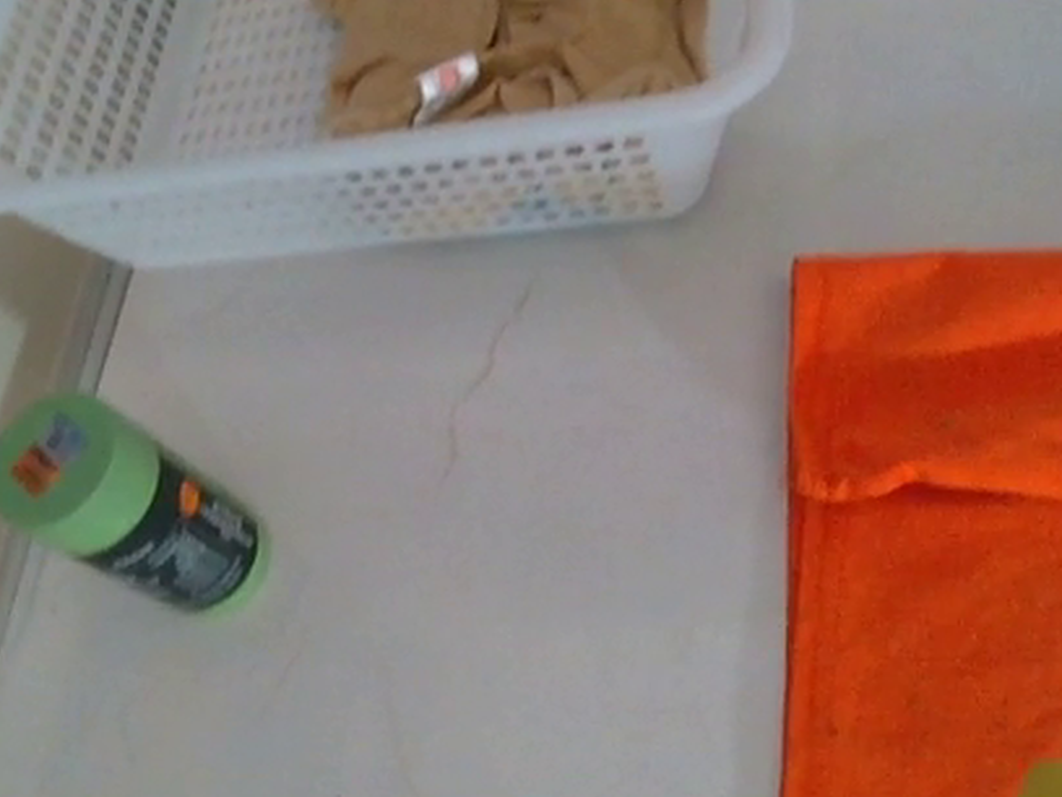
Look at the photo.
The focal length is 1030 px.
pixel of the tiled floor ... no tiled floor in this image
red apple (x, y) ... not in the image
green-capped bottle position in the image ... [126, 506]
